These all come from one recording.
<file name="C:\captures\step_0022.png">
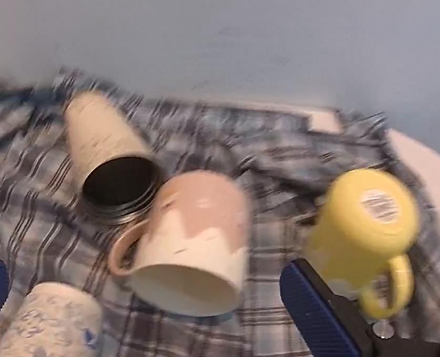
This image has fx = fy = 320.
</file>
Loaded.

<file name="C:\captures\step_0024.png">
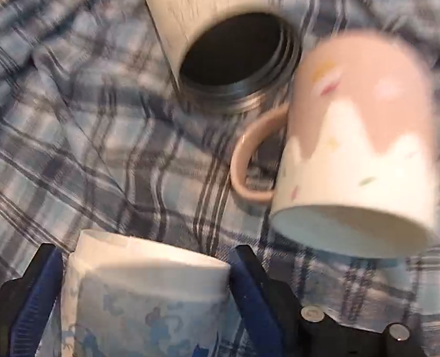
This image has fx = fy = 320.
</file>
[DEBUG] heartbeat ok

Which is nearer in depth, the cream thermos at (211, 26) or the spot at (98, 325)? the spot at (98, 325)
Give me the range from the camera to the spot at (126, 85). around 236 mm
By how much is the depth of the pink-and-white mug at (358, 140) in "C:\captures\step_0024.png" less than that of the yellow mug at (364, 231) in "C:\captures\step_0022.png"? 104 mm
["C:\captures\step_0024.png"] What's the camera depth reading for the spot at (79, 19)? around 288 mm
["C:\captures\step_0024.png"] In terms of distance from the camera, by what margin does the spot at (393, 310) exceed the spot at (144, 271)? around 70 mm
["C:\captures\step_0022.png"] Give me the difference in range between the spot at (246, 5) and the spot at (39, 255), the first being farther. around 113 mm
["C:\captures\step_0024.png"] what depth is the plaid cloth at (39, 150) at around 246 mm
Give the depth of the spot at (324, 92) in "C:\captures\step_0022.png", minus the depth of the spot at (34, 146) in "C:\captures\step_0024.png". 223 mm
